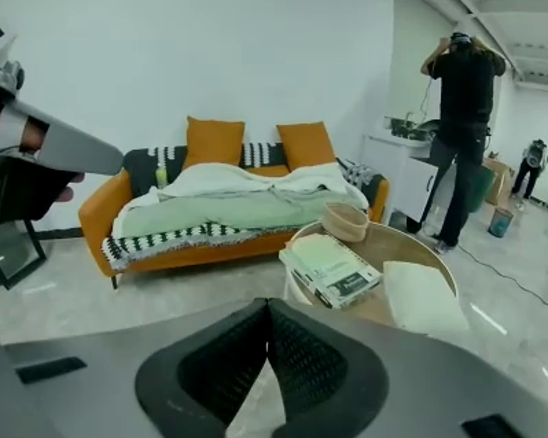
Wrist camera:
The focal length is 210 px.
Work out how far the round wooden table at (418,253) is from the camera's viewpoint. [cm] 78.7 centimeters.
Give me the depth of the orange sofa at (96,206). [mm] 755 millimeters.
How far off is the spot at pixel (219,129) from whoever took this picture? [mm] 1197 millimeters.
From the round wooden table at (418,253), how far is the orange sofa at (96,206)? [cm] 141.3 centimeters.
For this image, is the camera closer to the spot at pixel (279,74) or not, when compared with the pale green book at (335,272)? No.
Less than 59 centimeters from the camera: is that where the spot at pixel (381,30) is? No.
